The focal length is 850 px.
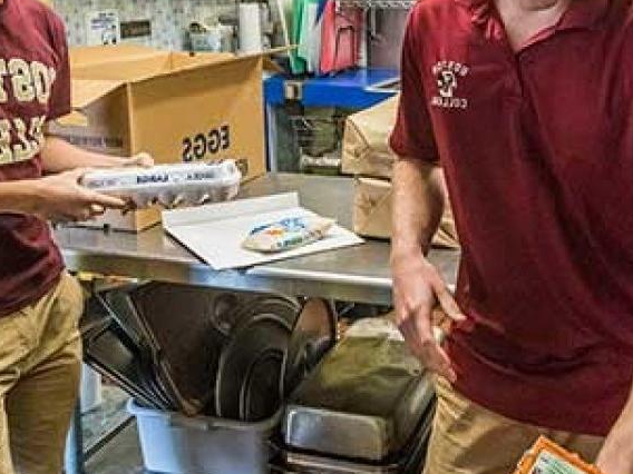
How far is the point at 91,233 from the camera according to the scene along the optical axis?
2188 mm

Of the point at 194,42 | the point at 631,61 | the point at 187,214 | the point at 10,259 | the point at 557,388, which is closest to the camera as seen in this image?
the point at 631,61

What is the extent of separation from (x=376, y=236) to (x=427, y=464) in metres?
0.66

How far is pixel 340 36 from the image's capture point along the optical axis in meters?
5.03

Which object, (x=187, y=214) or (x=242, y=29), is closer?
(x=187, y=214)

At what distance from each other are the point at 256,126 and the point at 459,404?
4.43 feet

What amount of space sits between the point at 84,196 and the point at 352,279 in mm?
560

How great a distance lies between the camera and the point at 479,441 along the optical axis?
1401 mm

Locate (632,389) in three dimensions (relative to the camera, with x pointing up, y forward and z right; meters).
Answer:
(-0.20, 1.12, 0.42)

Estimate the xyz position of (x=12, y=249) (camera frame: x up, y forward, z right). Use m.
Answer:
(-0.01, 1.71, -0.56)

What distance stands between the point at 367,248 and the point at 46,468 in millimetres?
793

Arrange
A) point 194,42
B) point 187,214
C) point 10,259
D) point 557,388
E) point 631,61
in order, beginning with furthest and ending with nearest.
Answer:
1. point 194,42
2. point 187,214
3. point 10,259
4. point 557,388
5. point 631,61

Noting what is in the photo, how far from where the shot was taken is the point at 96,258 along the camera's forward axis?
2083 mm

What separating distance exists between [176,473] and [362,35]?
3490mm

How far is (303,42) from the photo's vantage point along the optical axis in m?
4.91

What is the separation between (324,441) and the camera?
2105mm

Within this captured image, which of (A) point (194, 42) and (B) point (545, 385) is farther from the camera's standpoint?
(A) point (194, 42)

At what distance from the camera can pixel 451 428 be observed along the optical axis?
1456mm

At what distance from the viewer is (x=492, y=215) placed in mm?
1298

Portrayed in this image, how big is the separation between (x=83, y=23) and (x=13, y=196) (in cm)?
258

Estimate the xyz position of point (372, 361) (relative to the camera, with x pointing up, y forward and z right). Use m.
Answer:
(-0.32, 2.31, 0.16)

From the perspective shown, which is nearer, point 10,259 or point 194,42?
point 10,259

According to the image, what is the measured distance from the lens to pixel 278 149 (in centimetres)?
483
